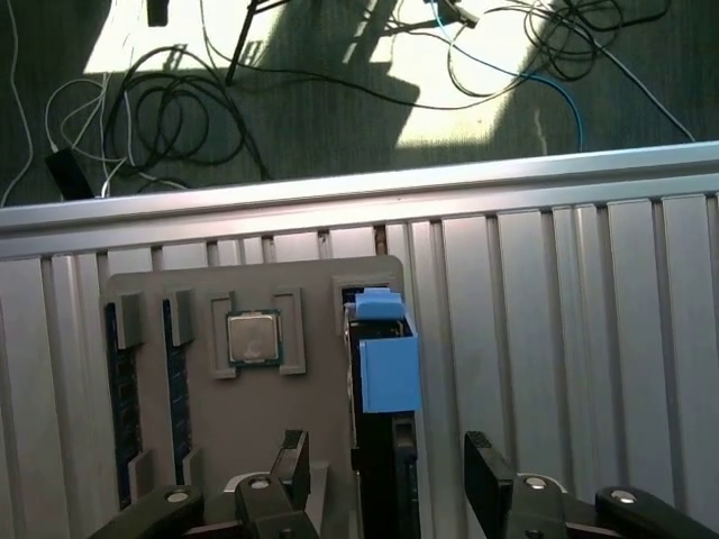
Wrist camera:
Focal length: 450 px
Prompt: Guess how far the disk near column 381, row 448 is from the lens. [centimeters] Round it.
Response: 16

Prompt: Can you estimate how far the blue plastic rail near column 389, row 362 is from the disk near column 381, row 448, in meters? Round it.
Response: 0.03

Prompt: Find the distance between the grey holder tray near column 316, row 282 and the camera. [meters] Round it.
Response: 0.31

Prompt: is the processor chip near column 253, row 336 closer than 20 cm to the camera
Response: no

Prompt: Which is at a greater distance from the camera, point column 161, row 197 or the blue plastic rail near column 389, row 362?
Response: point column 161, row 197

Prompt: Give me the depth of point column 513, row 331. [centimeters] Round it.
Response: 32

